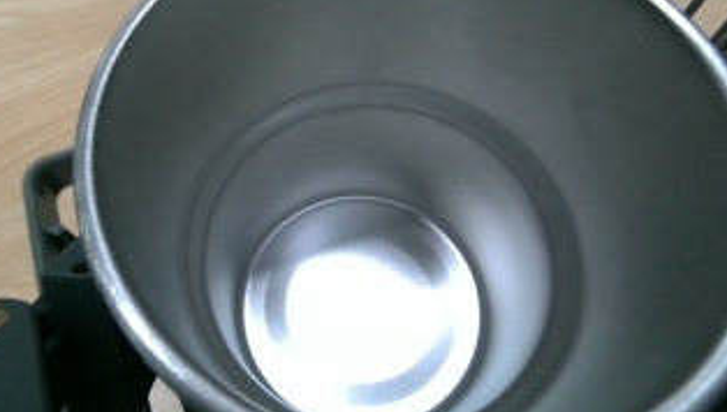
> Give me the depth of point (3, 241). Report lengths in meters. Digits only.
0.201
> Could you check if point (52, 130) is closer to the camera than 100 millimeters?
no
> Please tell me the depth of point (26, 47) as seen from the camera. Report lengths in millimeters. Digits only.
249
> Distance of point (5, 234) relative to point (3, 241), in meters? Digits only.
0.003
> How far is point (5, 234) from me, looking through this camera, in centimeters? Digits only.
20.2
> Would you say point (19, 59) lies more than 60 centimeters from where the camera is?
no
